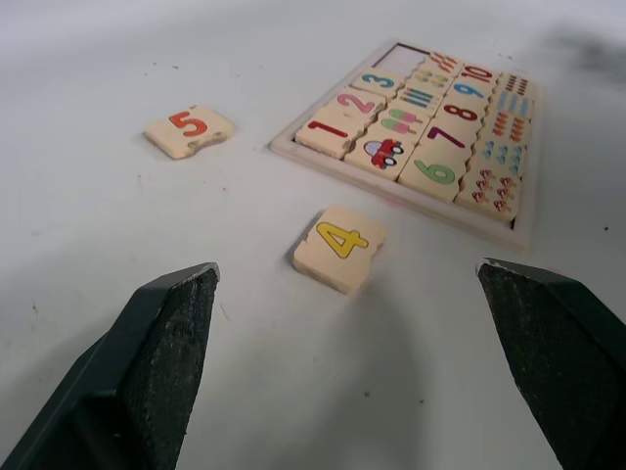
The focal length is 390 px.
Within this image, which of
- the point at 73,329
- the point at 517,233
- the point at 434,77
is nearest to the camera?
the point at 73,329

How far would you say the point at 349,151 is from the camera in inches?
7.60

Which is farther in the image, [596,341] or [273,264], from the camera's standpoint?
[273,264]

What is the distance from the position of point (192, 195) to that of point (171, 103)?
77 millimetres

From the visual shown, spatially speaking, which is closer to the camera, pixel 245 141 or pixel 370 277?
pixel 370 277

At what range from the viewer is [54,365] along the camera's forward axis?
0.346ft

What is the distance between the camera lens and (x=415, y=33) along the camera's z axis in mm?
341

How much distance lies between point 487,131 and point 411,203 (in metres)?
0.091

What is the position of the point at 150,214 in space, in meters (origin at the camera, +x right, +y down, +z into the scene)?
(-0.065, -0.008, 0.149)

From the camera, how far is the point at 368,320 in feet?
0.429

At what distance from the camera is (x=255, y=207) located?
0.528 ft

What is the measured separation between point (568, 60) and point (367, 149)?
29.0cm

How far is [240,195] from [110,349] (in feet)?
0.360

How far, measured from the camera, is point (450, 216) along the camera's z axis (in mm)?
172

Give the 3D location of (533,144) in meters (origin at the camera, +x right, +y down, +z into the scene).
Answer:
(0.132, -0.055, 0.229)

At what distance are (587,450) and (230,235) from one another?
12.1 centimetres

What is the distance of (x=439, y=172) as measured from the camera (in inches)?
7.45

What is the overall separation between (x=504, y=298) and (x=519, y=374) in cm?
1.7

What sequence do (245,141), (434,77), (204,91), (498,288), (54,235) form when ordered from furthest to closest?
(434,77) → (204,91) → (245,141) → (54,235) → (498,288)

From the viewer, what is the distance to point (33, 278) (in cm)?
12.3

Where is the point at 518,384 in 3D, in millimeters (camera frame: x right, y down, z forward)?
(45, 33, 84)

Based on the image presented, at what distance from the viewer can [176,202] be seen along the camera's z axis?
156 millimetres

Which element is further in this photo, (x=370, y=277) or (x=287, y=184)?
(x=287, y=184)
